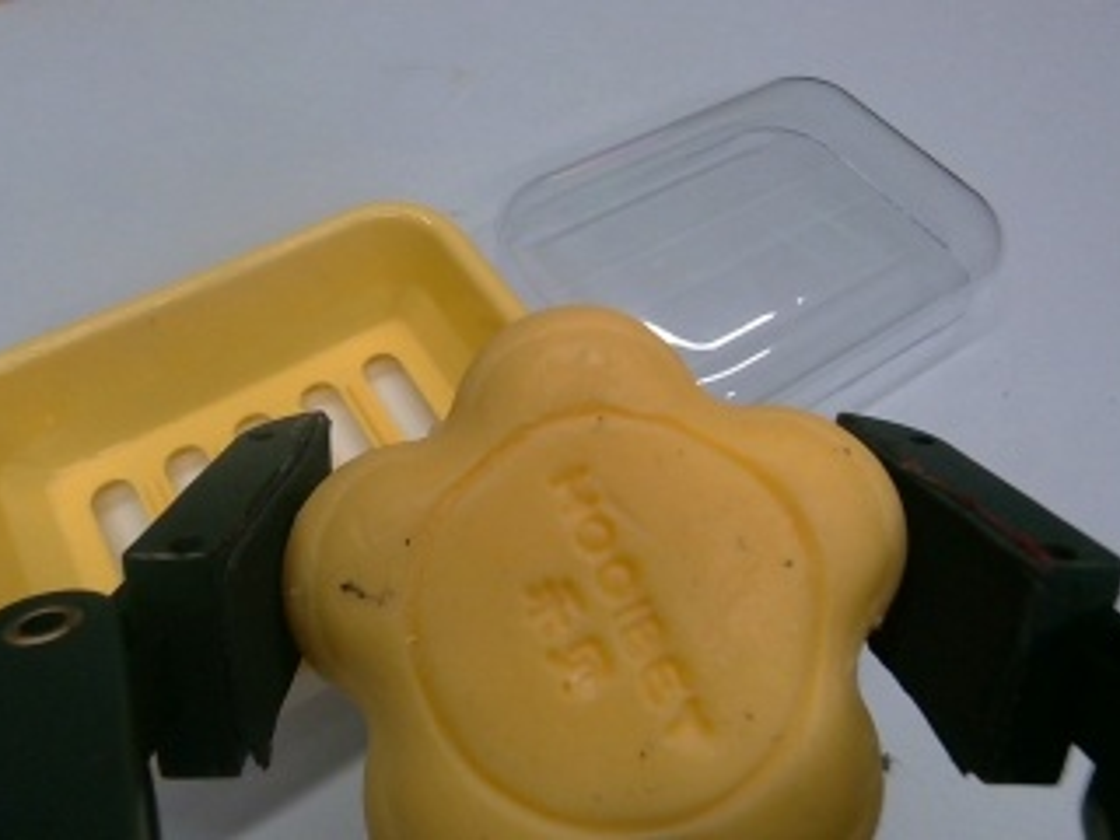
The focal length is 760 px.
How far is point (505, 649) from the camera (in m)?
0.065
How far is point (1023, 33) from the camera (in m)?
0.299
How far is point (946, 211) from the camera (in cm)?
24.6
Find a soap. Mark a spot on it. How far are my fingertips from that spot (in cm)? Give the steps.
Where the fingertips would meet: at (569, 470), depth ≈ 11.4 cm
Soap: at (593, 572), depth ≈ 6.6 cm
Ahead = object depth - fingertip depth = 6.6 - 11.4 = -4.8 cm
Right of the fingertips ≈ -0.2 cm
Down from the fingertips ≈ 0.6 cm
Distance = √(ahead² + right² + down²) = √((-4.8)² + (-0.2)² + 0.6²) = 4.8 cm
